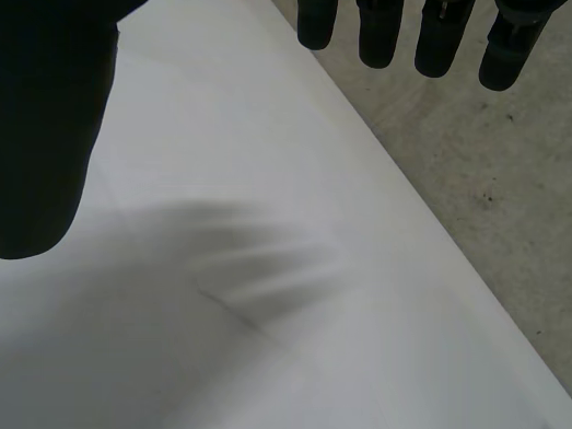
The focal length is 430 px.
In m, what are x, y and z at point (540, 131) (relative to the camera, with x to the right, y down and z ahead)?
(0.347, -0.113, 0.575)

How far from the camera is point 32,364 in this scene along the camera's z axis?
0.459 feet

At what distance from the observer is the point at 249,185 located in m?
0.305

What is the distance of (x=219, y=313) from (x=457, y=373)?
0.236 meters

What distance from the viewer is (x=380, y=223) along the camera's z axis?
1.457 ft

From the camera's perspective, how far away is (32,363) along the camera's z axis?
5.52 inches

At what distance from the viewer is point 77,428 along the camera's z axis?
0.136 m

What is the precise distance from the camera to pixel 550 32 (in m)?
0.566

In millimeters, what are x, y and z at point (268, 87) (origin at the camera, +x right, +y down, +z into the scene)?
(-19, -138, 469)

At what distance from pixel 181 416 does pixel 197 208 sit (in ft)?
0.387

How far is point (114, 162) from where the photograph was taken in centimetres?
22.5

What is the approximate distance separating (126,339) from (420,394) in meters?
0.207

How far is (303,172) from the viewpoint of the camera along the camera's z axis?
38.6cm

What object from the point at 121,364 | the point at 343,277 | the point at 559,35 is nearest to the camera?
the point at 121,364

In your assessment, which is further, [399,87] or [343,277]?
[399,87]

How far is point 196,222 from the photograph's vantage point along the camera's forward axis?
0.239m

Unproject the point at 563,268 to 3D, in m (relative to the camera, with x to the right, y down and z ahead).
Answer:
(0.373, 0.073, 0.563)

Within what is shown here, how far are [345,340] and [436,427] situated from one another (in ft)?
0.284

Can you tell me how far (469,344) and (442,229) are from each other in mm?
259

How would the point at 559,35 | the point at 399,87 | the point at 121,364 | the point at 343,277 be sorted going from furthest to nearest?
the point at 399,87 > the point at 559,35 > the point at 343,277 > the point at 121,364

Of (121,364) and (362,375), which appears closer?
(121,364)

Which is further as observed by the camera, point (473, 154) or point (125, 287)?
point (473, 154)

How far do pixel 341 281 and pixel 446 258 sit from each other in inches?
11.46
